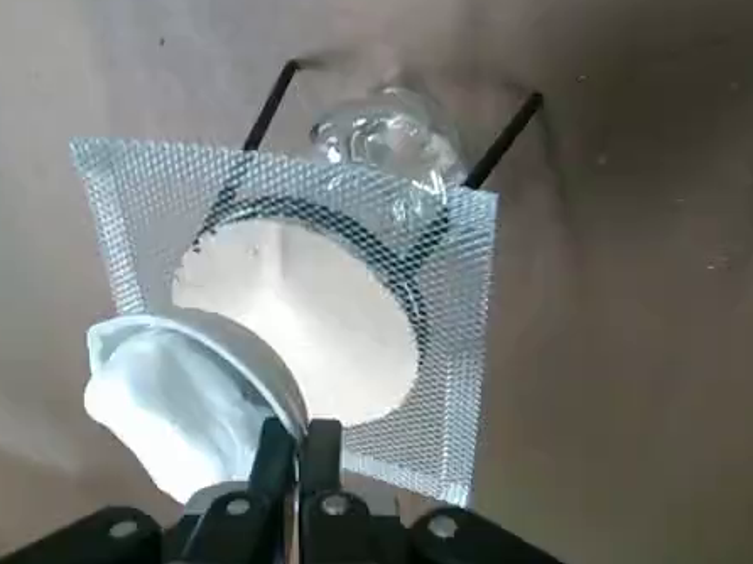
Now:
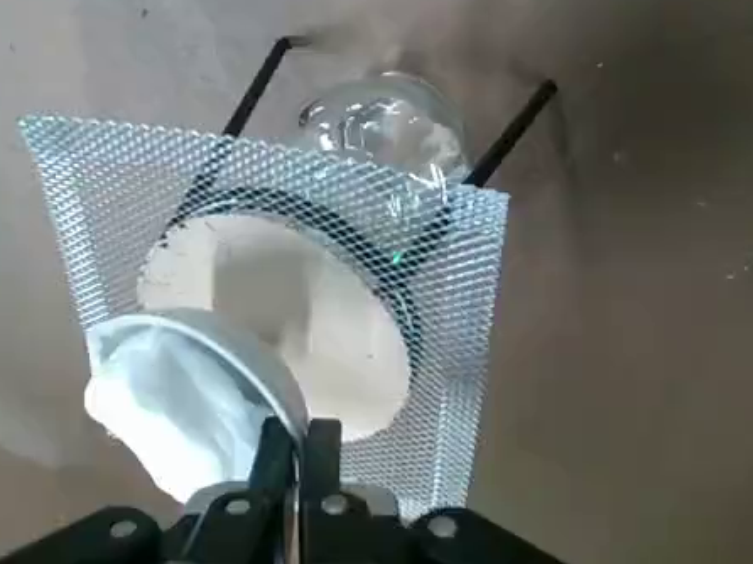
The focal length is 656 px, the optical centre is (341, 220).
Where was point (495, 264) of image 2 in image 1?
[488, 255]
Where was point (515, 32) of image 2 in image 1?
[504, 50]
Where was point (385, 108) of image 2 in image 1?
[387, 122]
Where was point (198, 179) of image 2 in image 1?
[227, 190]
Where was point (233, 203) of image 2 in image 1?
[259, 210]
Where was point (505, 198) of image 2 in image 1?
[495, 196]
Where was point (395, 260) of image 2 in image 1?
[402, 255]
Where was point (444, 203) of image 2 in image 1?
[444, 204]
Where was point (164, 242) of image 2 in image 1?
[197, 247]
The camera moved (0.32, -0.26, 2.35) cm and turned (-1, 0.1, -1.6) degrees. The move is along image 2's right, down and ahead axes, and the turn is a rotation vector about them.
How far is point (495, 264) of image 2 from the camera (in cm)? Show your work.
Same point in image 1: (488, 255)
Lens distortion: small
Without the rotation = (488, 255) rotated by (1, -0.1, 1.6) degrees = (486, 248)
Disparity in y = 248 - 264 = -16 px
Pixels from centre = 248 - 220 = 28 px
Depth = (focal length * move down - pixels from centre * move ahead) / disparity = (656 * (-0.26) - 28 * 2.35) / (-16) = (-170.56 - 65.8) / (-16) = -236.36 / (-16) = 14.8 cm
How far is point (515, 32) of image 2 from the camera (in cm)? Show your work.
Same point in image 1: (504, 50)
Lens distortion: small
Without the rotation = (504, 50) rotated by (1, -0.1, 1.6) degrees = (508, 42)
Disparity in y = 42 - 32 = 10 px
Pixels from centre = 42 - 220 = -178 px
Depth = (focal length * move down - pixels from centre * move ahead) / disparity = (656 * (-0.26) - (-178) * 2.35) / 10 = (-170.56 - (-418.3)) / 10 = 247.74 / 10 = 24.8 cm
